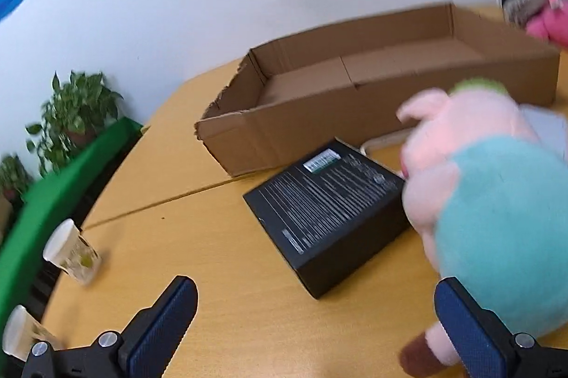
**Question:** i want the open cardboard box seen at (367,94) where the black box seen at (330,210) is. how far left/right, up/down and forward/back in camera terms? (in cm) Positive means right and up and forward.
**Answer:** [-3.7, -10.2, -5.1]

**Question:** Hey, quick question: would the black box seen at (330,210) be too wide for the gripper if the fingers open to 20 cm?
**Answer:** nope

